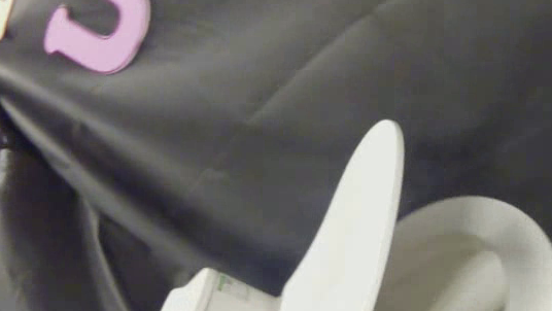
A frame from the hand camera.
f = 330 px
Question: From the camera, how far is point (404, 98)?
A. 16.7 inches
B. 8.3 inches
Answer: A

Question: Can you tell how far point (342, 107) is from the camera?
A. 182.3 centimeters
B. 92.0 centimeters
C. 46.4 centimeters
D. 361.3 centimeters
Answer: C

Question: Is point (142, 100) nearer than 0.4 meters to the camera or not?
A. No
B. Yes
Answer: A

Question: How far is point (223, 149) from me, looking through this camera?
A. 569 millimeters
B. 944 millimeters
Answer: A

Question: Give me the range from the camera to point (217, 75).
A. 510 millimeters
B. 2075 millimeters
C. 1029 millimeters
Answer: A

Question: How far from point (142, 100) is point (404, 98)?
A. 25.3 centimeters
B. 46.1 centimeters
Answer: B

